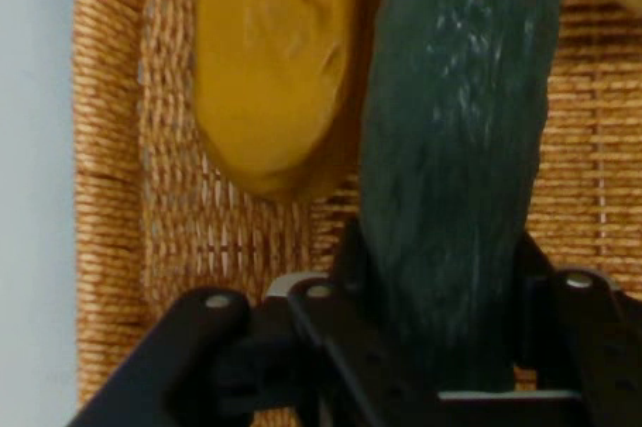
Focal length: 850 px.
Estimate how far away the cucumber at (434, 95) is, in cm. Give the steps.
Actual size ≈ 3.4 cm
Edges: (368, 85), (547, 112)
Size in pixels = √((547 - 368)² + (112 - 85)²) = 181 px
Depth = focal length × actual size / size in pixels = 850 × 3.4 / 181 = 16.0 cm
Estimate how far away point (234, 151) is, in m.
0.237
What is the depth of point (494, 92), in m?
0.153
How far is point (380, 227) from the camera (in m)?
0.163
